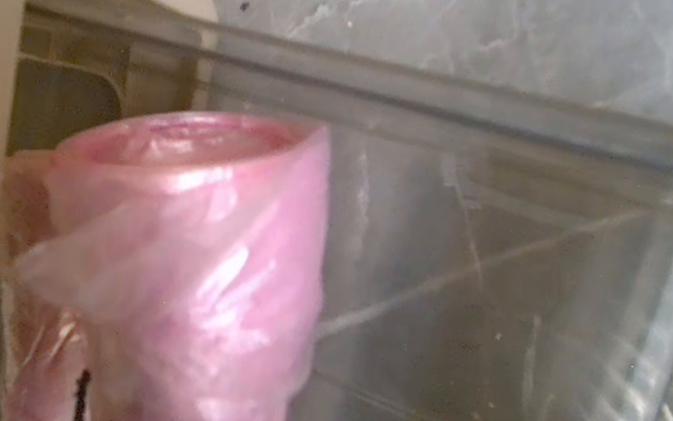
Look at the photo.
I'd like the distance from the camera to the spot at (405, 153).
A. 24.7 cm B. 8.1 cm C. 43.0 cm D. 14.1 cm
D
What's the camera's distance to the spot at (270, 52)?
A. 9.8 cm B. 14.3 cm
B
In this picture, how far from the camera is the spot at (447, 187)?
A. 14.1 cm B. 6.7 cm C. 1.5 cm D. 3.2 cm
A
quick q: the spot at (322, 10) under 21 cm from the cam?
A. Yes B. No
A
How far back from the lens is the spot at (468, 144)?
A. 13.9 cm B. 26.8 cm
A
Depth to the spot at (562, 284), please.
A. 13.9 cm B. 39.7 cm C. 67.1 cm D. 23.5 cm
A
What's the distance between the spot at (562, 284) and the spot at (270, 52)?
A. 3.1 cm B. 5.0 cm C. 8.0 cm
C
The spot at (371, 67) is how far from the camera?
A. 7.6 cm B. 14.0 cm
B
